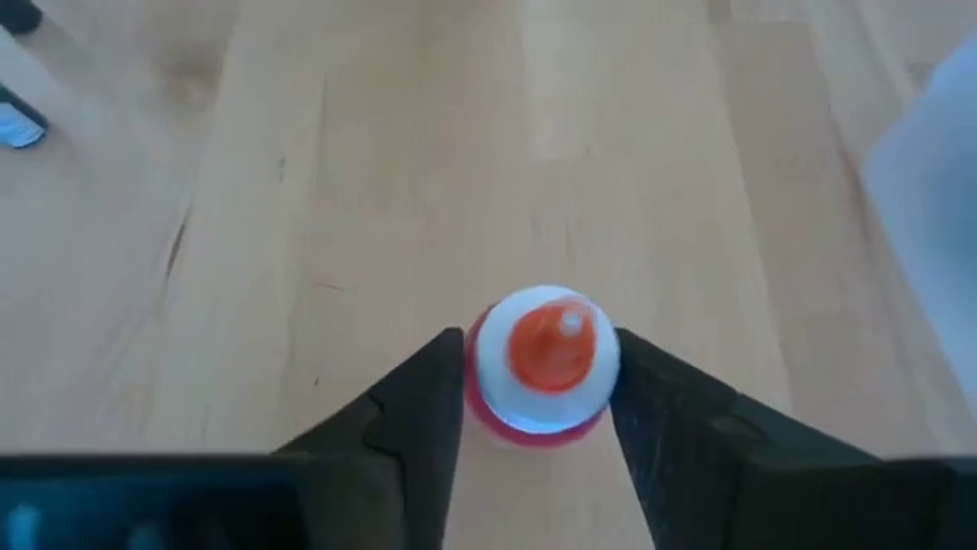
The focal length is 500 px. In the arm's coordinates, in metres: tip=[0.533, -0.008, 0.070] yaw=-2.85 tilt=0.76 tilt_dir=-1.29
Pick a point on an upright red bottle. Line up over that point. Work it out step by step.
Upright red bottle: pixel (544, 364)
Spot straight below the gripper: (535, 355)
Error right in the image ≈ 0.000 m
Error up in the image ≈ -0.005 m
Image right, in the arm's axes = (cos(yaw), sin(yaw)) = (cos(-2.85), sin(-2.85)) = (-0.958, -0.287)
Image up, in the arm's axes = (-sin(yaw), cos(yaw)) = (0.287, -0.958)
Move = error right * image right + error up * image up = 0.000 * (-0.958, -0.287) + (-0.005) * (0.287, -0.958) = (-0.001, 0.005) m
Target = tip + move = (0.533, -0.008) + (-0.001, 0.005) = (0.532, -0.003) m
Distance to move = sqrt((-0.001)^2 + 0.005^2) = 0.005 m
Lined up before the move (within 0.02 m)? 0.005 < 0.02, so yes
